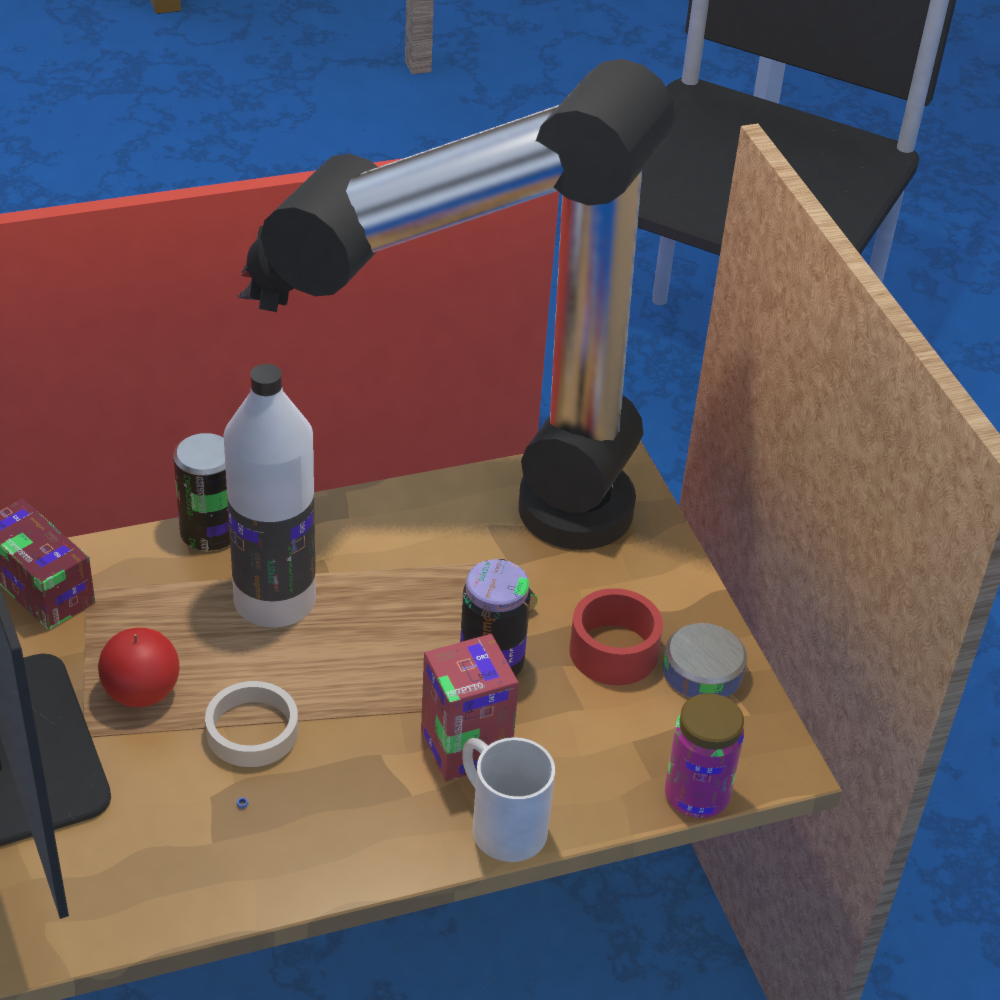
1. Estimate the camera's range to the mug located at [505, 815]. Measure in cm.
175
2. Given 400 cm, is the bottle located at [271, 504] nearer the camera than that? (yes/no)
Yes.
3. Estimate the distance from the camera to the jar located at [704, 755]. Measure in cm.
178
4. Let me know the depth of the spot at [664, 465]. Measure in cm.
315
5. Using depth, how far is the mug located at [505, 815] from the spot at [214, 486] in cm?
51
